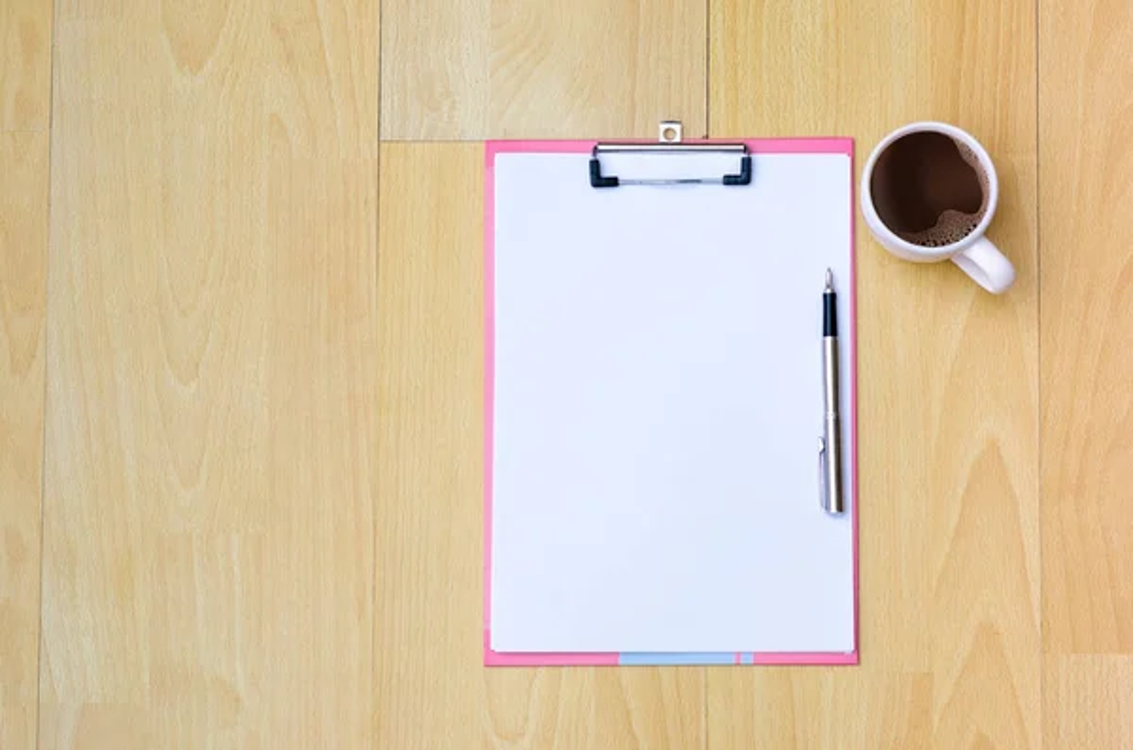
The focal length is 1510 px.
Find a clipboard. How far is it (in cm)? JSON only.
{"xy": [665, 403], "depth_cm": 88.8}
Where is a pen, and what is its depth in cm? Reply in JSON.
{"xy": [831, 403], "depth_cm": 88.2}
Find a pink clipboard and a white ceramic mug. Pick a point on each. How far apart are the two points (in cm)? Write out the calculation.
Pink clipboard: pixel (488, 433), depth ≈ 88.9 cm
White ceramic mug: pixel (960, 250), depth ≈ 85.6 cm
Gap across the image ≈ 28.8 cm
Depth gap = 88.9 - 85.6 = 3.3 cm
Total distance = sqrt(gap across the image^2 + depth gap^2) = sqrt(28.8^2 + 3.3^2) = 29.0 cm
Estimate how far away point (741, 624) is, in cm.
88.4
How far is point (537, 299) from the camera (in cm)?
89.2
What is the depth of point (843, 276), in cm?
89.0
